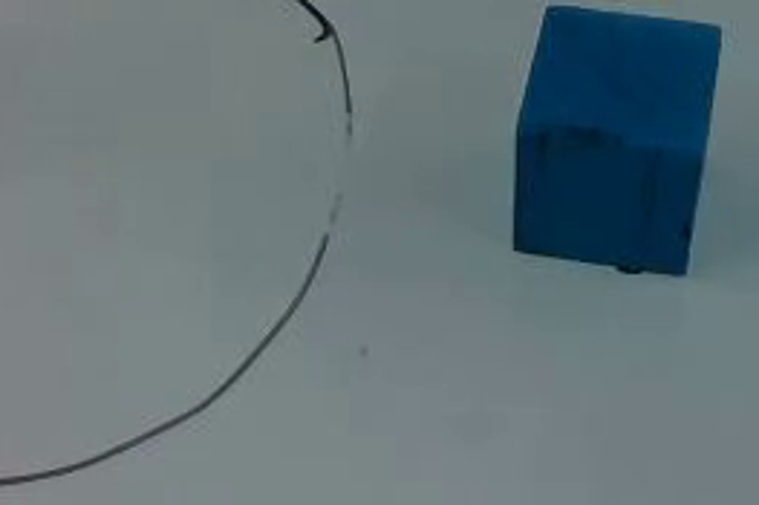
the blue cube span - 7 cm
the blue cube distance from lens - 46 cm
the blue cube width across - 5 cm
